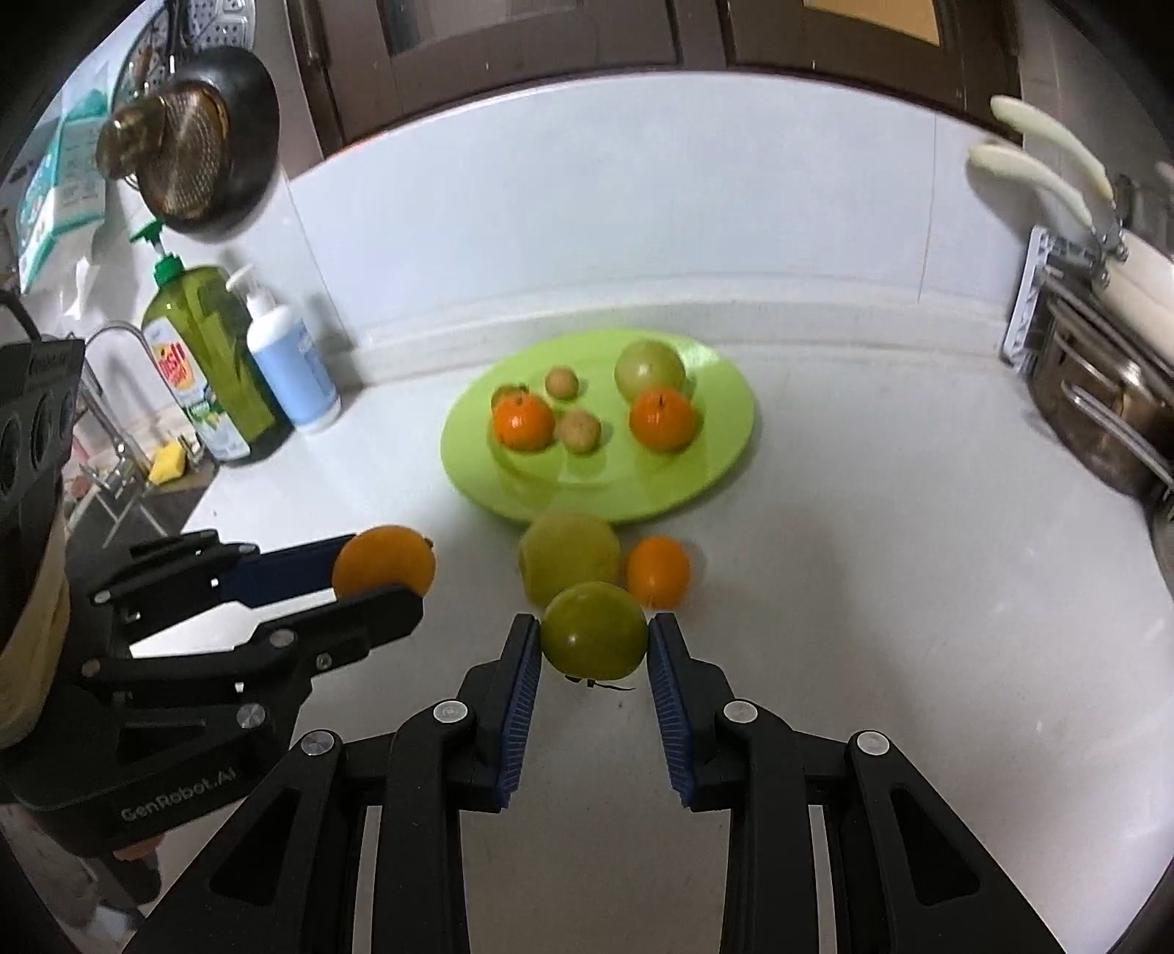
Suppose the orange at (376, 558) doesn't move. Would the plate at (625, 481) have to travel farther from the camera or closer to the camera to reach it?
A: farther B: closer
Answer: B
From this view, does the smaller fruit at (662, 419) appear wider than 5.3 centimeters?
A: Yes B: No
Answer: B
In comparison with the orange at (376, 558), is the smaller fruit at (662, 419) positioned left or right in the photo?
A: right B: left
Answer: A
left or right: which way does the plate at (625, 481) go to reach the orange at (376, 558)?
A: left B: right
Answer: A
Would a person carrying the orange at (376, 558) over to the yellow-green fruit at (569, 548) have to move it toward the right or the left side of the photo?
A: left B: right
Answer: B
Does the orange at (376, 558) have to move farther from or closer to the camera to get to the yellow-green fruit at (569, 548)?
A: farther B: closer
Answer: A
